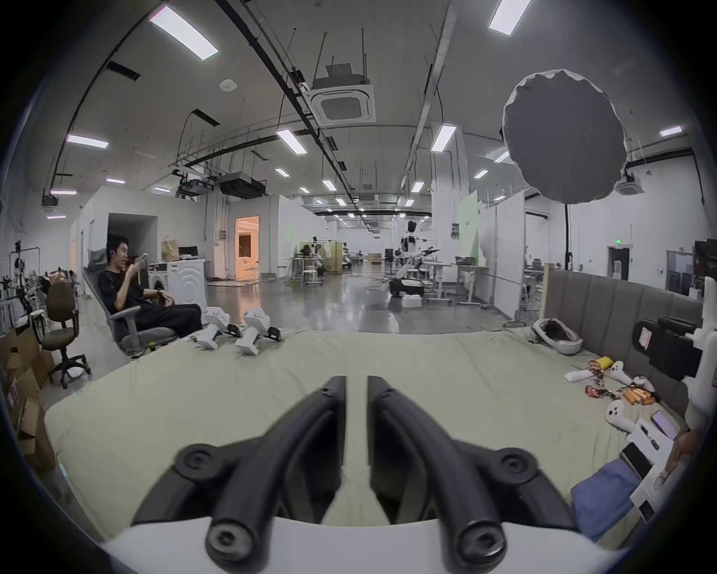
pixel (382,164) to pixel (457,292) dist (m): 5.06
depth to pixel (457,292) (m): 4.56
depth excess of pixel (262,190) over pixel (388,461) (m): 6.29
Distance (pixel (388,461), pixel (286,323)) (m): 2.92
camera range to pixel (382,164) (m): 6.59
pixel (228,163) vs pixel (286,323) nearer camera: pixel (286,323)
estimated depth of pixel (275,242) (m): 6.66
est. distance pixel (275,242) to pixel (262,190) (m): 1.95
